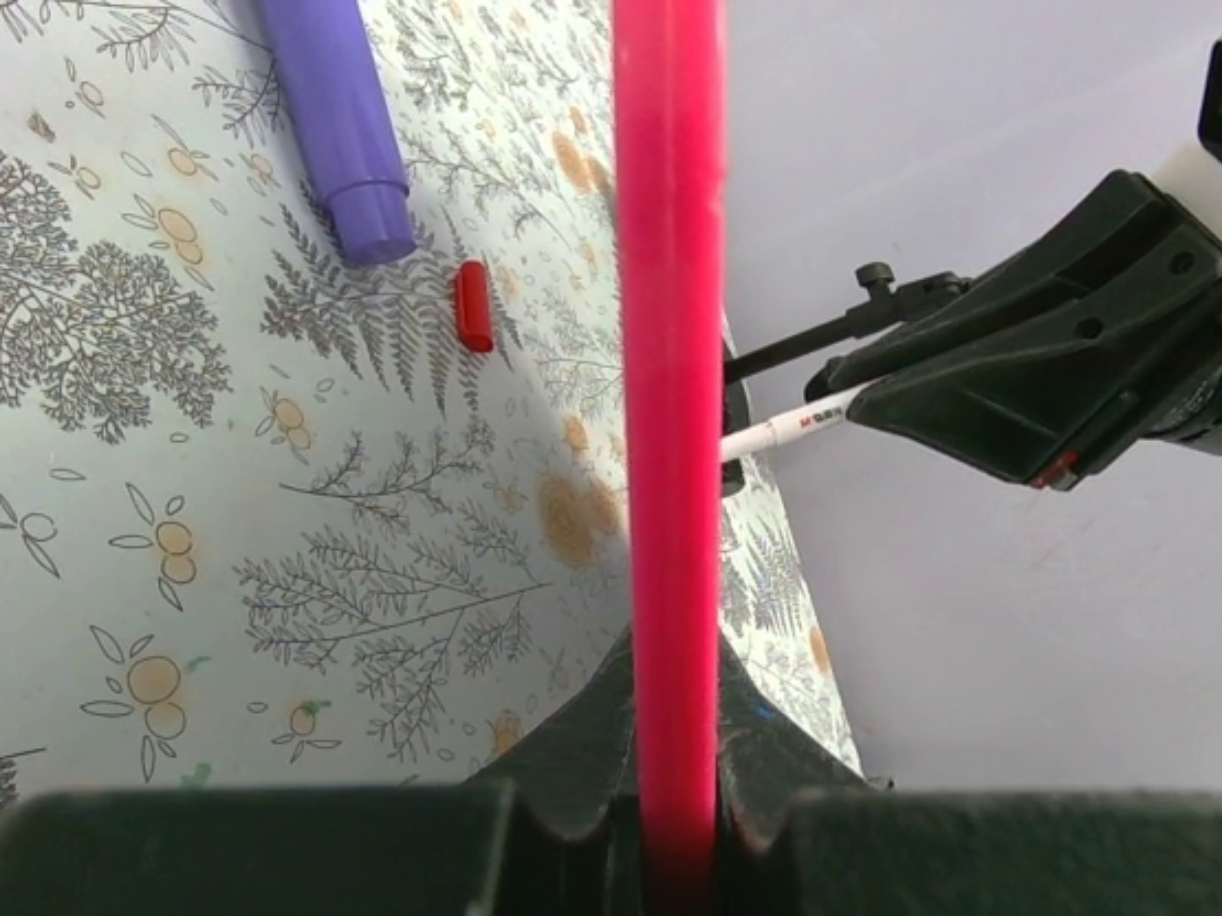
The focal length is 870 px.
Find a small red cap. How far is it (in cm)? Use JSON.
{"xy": [472, 285], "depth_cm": 36.8}
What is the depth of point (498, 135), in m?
0.45
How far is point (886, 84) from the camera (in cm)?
75.3
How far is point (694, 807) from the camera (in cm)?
7.4
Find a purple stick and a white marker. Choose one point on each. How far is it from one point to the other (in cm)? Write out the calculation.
Purple stick: pixel (324, 60), depth ≈ 29.1 cm
White marker: pixel (800, 423), depth ≈ 30.1 cm
Offset across the image ≈ 20.4 cm
Depth offset = 30.1 - 29.1 = 1.0 cm
Distance = sqrt(offset across the image^2 + depth offset^2) = sqrt(20.4^2 + 1.0^2) = 20.4 cm
